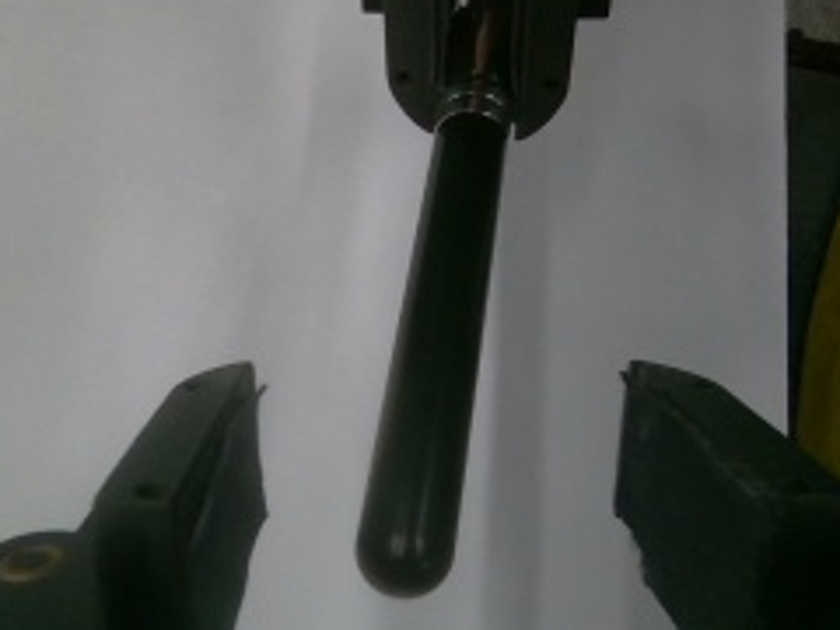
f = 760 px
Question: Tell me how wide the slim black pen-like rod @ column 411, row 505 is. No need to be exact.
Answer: 1 cm

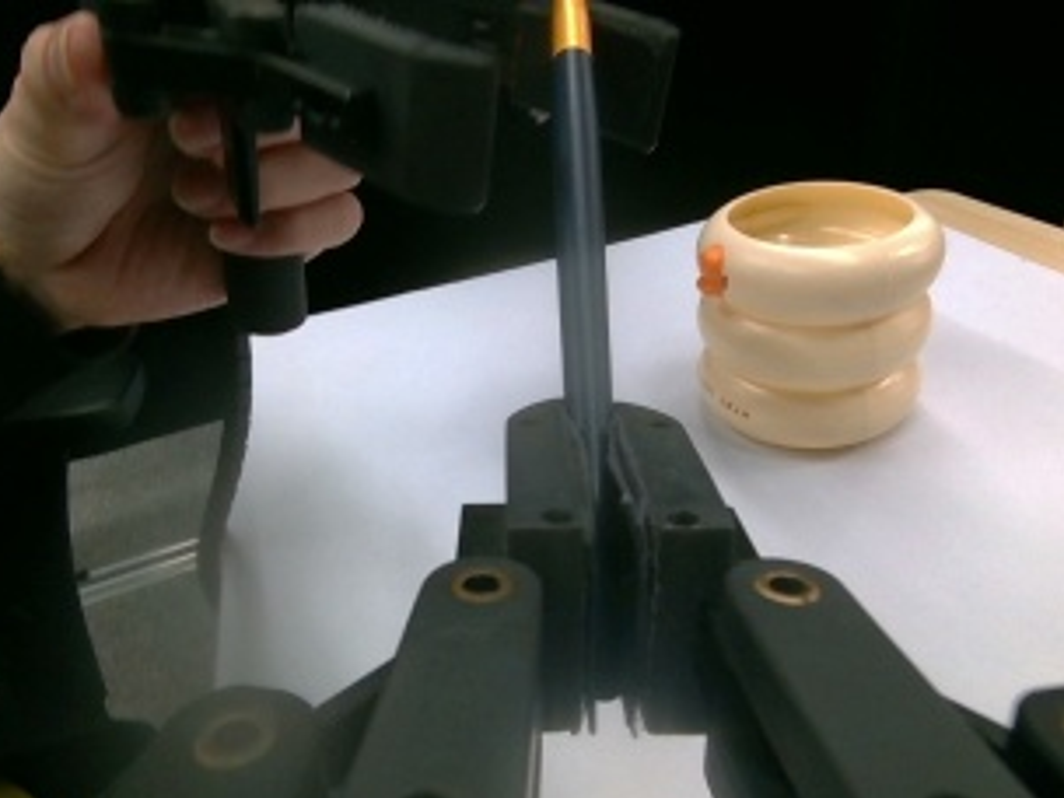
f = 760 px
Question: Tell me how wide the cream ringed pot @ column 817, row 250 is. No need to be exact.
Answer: 10 cm

